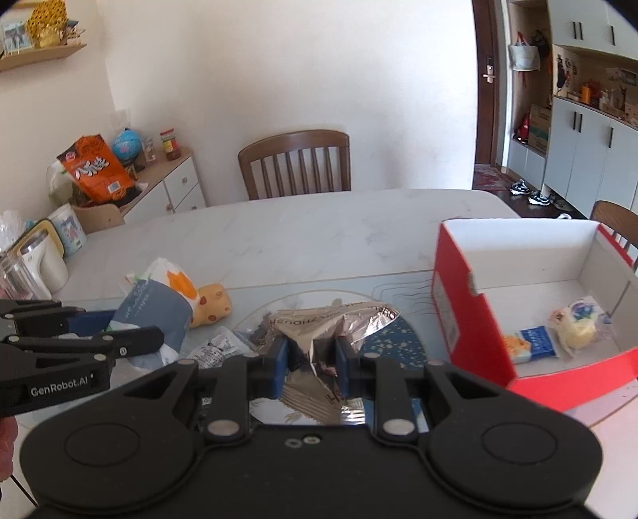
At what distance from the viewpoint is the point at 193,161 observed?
1208 millimetres

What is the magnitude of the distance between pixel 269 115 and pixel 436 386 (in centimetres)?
124.3

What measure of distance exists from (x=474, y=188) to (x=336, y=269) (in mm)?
2416

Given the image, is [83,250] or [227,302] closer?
[227,302]

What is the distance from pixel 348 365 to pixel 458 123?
134.1 cm

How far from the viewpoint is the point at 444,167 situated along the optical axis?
3.952 feet

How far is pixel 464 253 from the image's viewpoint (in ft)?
1.08

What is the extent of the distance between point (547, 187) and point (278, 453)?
2.85 meters

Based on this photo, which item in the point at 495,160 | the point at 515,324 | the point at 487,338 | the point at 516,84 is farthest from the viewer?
the point at 495,160

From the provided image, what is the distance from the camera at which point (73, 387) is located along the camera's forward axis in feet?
0.32

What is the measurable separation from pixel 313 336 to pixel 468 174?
139.9 cm

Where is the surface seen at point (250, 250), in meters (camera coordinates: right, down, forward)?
(-0.108, -0.039, 0.511)

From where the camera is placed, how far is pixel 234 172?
4.100 feet

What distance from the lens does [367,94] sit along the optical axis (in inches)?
40.50

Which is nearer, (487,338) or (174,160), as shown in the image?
(487,338)

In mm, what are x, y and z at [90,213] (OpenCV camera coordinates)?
(-656, -176, 686)

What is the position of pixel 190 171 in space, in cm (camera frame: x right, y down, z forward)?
(-52.8, -44.4, 116.3)

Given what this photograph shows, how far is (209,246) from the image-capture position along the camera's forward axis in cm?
54.3

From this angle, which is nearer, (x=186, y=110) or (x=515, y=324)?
(x=515, y=324)

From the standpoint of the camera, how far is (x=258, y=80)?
3.257ft

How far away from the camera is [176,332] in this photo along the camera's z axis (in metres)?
0.21

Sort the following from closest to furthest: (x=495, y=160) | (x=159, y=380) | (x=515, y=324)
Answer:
1. (x=159, y=380)
2. (x=515, y=324)
3. (x=495, y=160)

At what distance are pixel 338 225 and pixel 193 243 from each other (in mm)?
286
